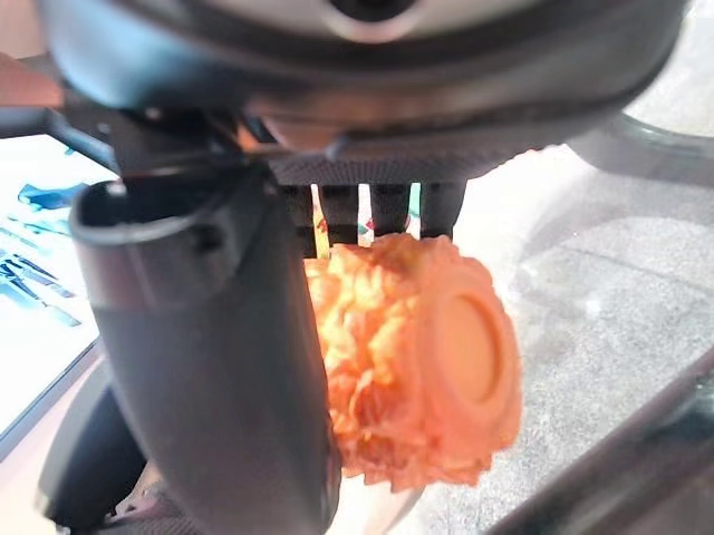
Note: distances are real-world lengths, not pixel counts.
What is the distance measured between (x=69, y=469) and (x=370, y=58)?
177 millimetres

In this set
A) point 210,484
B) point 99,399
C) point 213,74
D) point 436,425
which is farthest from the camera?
point 99,399

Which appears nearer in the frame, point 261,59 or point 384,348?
point 261,59

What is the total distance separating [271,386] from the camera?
64mm

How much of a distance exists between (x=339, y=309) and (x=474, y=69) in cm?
7.6

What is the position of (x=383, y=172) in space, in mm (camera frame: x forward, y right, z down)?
(73, 6, -23)

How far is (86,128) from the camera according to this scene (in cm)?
6.5

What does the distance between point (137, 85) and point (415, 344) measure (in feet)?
0.282

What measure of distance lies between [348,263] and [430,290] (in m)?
0.034

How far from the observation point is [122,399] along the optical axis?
0.066 m

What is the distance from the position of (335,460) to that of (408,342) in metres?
0.037

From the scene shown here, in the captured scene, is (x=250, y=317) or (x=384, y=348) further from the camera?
(x=384, y=348)

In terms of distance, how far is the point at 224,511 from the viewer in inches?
3.02

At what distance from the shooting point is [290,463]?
70 mm

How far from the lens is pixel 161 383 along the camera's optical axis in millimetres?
63

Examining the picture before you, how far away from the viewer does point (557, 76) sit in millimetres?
63

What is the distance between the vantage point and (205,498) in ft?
0.250

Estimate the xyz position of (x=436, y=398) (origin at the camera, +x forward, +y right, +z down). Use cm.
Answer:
(9.5, 2.3, 3.4)

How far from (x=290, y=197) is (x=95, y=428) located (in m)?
0.122

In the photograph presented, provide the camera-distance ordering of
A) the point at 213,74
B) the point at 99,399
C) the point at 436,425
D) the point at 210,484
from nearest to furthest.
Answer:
the point at 213,74 < the point at 210,484 < the point at 436,425 < the point at 99,399

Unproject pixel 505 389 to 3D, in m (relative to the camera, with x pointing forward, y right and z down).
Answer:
(0.123, 0.055, 0.040)

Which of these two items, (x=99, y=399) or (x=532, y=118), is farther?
(x=99, y=399)

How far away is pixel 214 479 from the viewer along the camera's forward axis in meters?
0.073
